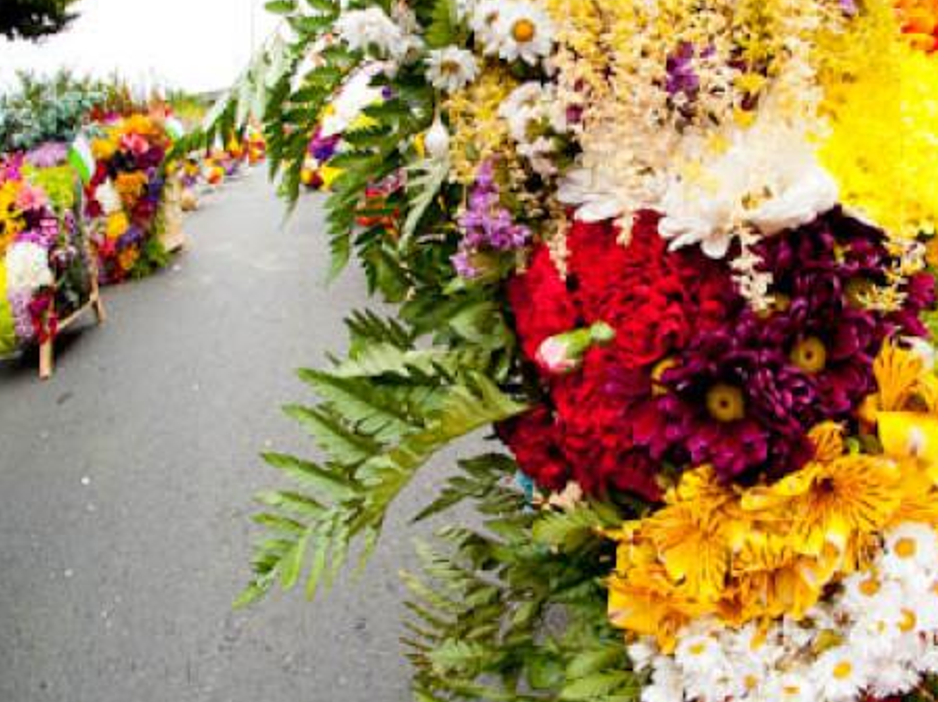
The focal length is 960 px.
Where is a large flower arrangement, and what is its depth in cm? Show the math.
Location: (21, 253)
Edges: (1, 356), (42, 145)
Size in pixels = √((42 − 1)² + (356 − 145)²) = 215 px
Physical size ≈ 100.0 cm
Depth = focal length × physical size ÷ size in pixels = 960 × 100.0 ÷ 215 = 446.5 cm
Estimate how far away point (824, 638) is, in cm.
353.6
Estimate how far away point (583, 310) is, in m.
3.58
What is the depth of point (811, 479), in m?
3.41
